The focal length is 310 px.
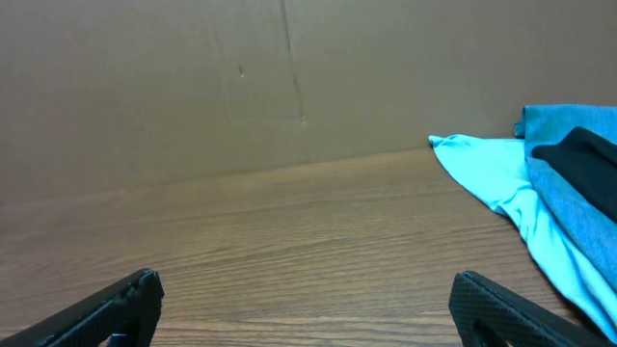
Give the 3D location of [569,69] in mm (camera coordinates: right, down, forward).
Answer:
(448, -174, 526)

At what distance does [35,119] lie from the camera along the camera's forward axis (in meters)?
0.680

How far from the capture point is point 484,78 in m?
0.547

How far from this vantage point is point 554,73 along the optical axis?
531mm

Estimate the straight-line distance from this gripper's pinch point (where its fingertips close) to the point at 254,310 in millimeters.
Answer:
264

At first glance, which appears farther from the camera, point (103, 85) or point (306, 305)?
point (103, 85)

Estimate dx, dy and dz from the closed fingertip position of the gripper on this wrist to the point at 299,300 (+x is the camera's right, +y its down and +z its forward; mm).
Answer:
(-6, 100, 235)

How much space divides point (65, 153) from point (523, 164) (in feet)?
3.005

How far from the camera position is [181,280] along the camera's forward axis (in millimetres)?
394

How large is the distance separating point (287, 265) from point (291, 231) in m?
0.068

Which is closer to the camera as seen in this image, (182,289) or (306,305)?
(306,305)

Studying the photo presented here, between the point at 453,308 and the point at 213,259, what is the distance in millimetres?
375

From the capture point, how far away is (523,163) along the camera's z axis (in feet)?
1.556

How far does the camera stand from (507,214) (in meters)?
0.376

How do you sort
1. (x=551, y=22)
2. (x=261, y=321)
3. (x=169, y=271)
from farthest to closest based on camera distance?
1. (x=551, y=22)
2. (x=169, y=271)
3. (x=261, y=321)

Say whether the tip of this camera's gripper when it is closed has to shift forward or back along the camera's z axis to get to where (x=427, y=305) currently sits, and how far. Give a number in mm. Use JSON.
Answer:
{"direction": "forward", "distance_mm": 198}

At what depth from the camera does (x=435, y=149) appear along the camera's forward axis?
566mm

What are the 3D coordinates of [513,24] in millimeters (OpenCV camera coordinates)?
(342, -243, 509)

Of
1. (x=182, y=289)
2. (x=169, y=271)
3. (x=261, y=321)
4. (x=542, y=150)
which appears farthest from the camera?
(x=542, y=150)

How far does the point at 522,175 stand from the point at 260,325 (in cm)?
39.9

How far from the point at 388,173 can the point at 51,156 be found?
0.756m

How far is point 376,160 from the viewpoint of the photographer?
598 mm

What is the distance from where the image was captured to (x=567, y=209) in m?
0.313

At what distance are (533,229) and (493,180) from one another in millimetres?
120

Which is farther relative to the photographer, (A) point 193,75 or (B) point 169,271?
(A) point 193,75

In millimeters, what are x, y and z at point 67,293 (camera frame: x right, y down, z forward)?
(-319, 163, 416)

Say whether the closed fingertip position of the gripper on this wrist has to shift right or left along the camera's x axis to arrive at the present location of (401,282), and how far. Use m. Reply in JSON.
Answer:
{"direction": "right", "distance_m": 0.099}
